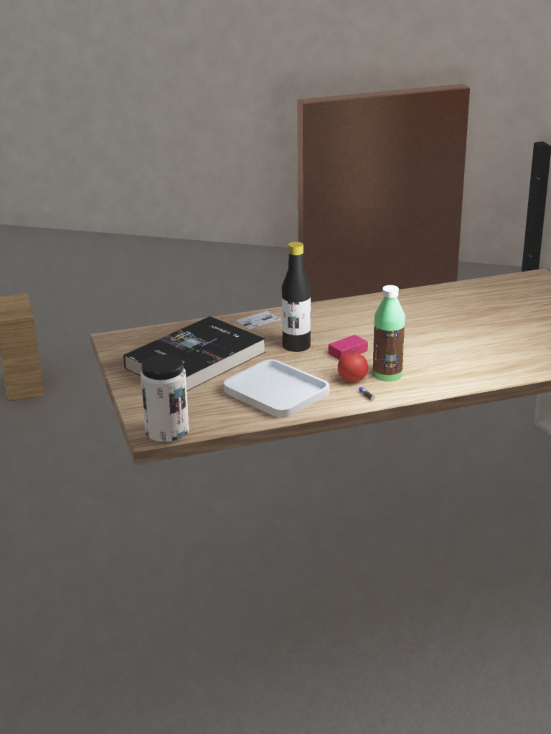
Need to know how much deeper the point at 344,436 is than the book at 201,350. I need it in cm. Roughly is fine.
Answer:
approximately 120 centimetres
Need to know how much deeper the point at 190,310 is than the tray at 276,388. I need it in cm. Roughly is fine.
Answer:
approximately 214 centimetres
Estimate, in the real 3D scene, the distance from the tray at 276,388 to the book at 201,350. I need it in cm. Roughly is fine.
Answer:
approximately 19 centimetres
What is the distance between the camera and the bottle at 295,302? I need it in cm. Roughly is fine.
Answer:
approximately 228 centimetres
